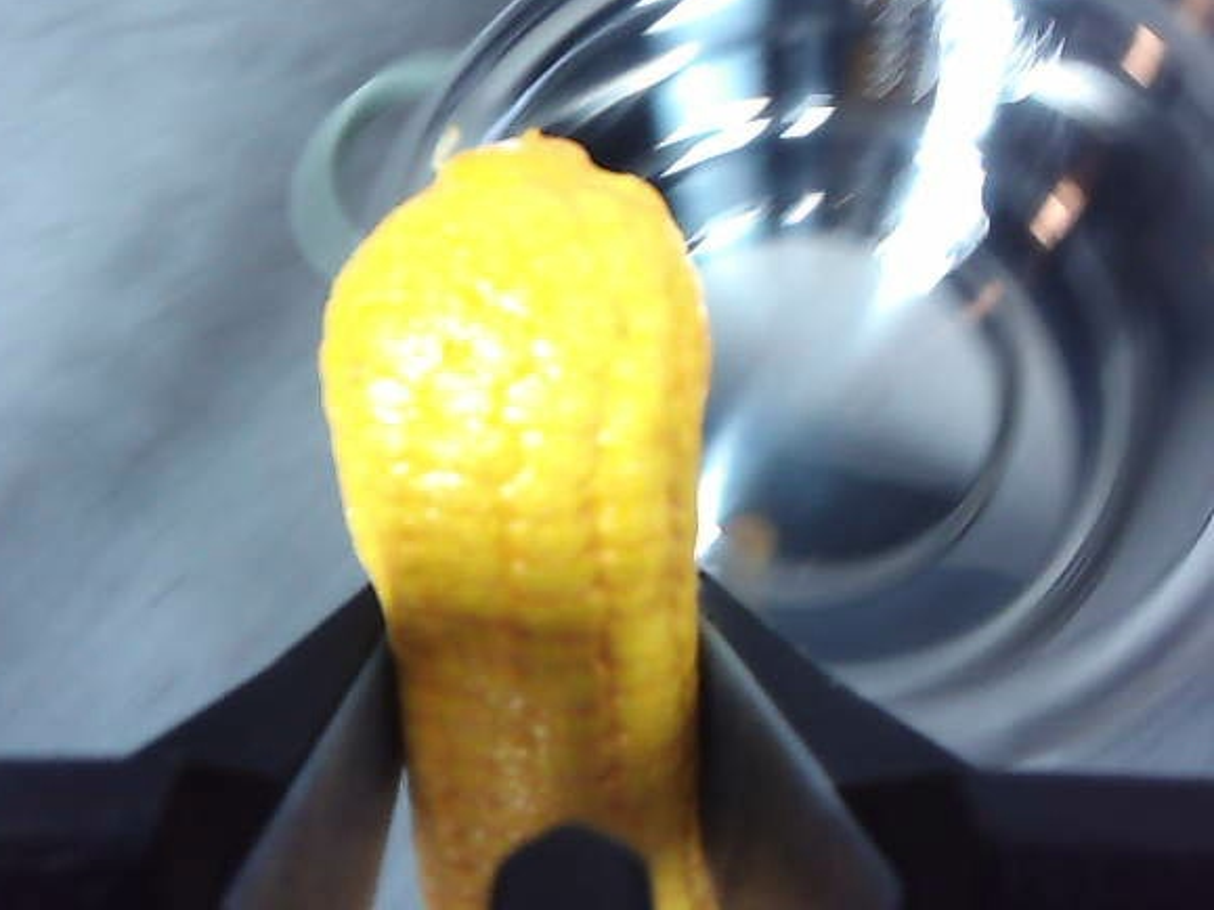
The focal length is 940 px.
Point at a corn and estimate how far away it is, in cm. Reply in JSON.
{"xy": [516, 344], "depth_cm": 8.9}
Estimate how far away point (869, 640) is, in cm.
31.8
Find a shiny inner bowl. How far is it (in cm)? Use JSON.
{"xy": [917, 124], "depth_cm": 30.8}
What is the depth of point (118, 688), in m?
0.389
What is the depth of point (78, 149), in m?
0.472
